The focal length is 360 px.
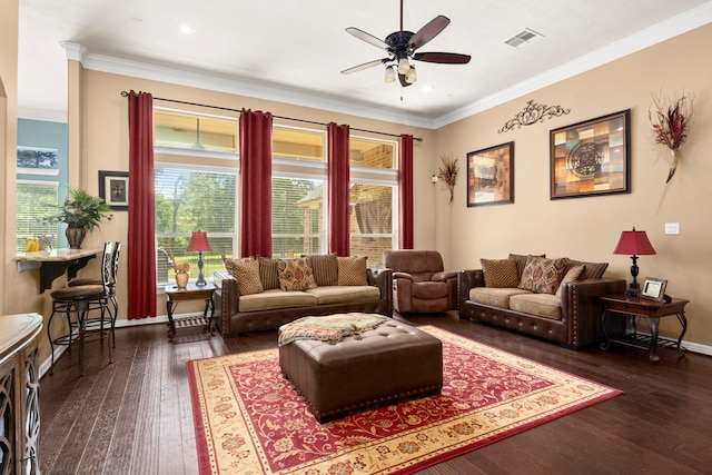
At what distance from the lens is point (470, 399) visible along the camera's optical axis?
2641 mm

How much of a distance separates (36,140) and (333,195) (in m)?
5.42

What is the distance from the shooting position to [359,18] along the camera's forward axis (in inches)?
150

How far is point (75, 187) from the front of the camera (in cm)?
437

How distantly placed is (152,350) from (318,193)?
3415mm

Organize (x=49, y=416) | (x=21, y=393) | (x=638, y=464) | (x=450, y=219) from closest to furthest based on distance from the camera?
(x=21, y=393), (x=638, y=464), (x=49, y=416), (x=450, y=219)

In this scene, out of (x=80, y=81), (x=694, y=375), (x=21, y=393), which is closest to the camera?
(x=21, y=393)

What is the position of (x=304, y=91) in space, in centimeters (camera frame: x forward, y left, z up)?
(577, 83, 233)

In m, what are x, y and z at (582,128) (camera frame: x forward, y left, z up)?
(4.68, -2.94, 1.42)

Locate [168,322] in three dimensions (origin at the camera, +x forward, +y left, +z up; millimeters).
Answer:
(4488, 2332, -1052)

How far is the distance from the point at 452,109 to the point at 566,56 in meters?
2.25

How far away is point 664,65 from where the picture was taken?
3.95 m

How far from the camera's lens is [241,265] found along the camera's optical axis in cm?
463

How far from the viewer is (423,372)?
2.63m

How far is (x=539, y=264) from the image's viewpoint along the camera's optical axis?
4.73 meters

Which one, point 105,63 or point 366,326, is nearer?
point 366,326

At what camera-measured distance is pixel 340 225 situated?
6074 mm

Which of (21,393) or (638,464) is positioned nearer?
(21,393)

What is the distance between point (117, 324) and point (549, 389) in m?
4.94

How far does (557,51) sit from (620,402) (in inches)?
158

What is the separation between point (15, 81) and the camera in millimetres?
2471

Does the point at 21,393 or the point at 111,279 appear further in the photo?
the point at 111,279

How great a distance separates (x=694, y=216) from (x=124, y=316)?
6699 mm
